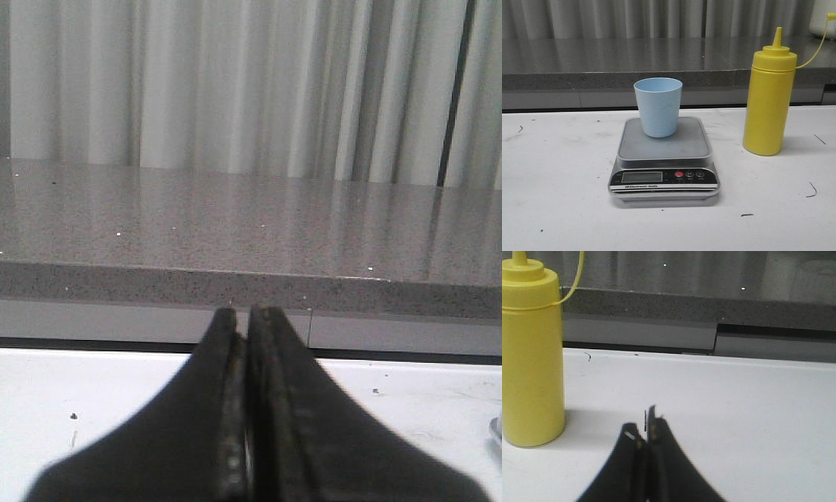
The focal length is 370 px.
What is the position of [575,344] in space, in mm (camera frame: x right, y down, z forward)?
(-143, -49, 558)

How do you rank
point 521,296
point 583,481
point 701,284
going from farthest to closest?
point 701,284 > point 583,481 > point 521,296

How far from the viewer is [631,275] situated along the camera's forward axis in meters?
0.578

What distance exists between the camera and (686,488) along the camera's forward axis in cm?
7.9

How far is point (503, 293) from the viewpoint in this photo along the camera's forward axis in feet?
0.913

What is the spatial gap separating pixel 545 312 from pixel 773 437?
0.272 m

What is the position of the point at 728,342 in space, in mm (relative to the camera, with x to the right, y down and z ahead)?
(90, -51, 572)

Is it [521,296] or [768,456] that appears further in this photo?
[768,456]

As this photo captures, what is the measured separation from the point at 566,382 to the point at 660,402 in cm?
12.5

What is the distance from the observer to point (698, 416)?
1.438 feet

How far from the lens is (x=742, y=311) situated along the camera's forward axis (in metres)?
0.530

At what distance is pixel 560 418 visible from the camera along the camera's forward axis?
1.219 feet

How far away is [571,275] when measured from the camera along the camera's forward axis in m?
0.550

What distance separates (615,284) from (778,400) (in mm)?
274

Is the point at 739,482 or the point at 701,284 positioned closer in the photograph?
the point at 739,482

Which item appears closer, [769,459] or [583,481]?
[583,481]

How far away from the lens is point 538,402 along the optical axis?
337 mm

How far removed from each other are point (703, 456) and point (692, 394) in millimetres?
111

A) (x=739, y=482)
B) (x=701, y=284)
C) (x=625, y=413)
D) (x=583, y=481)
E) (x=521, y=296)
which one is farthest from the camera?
(x=701, y=284)

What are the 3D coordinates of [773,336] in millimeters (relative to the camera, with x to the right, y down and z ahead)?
(156, -60, 571)

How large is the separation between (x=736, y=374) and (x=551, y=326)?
29.7cm

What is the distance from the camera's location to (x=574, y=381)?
47.3cm

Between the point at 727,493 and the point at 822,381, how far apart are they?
0.269 metres
